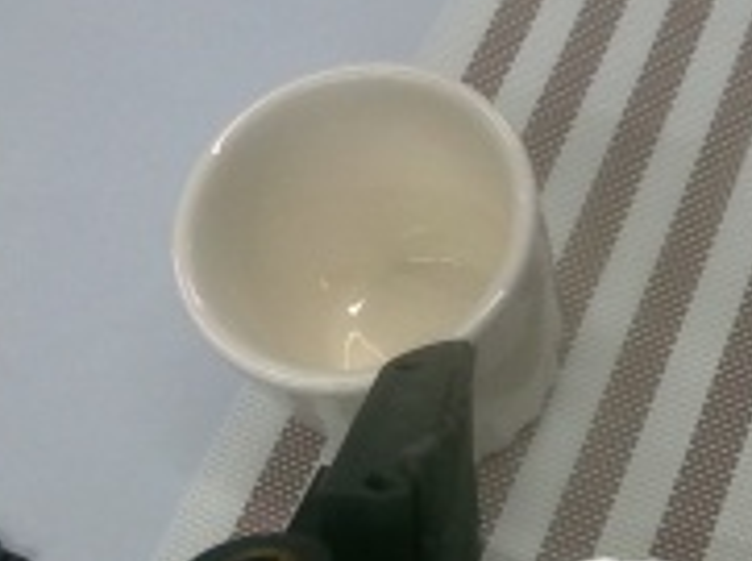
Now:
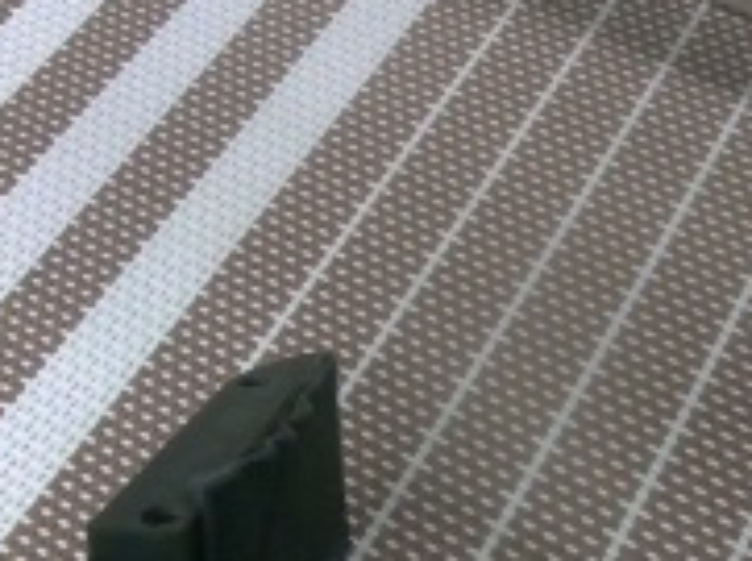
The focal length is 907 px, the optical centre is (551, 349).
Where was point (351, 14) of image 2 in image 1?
out of view
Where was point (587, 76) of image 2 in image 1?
out of view
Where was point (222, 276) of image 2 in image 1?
out of view
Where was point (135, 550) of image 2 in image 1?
on the gripper
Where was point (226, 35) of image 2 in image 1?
out of view
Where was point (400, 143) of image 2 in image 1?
out of view
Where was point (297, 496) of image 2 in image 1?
on the gripper
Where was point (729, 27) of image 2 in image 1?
out of view
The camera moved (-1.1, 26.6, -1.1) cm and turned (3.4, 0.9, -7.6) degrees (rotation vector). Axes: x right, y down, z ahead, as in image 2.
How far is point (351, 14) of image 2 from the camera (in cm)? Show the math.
Match in image 1: out of view, so can't triangulate
Depth ≈ 13.8 cm
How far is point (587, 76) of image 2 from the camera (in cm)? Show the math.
Match in image 1: out of view, so can't triangulate
Depth ≈ 13.2 cm
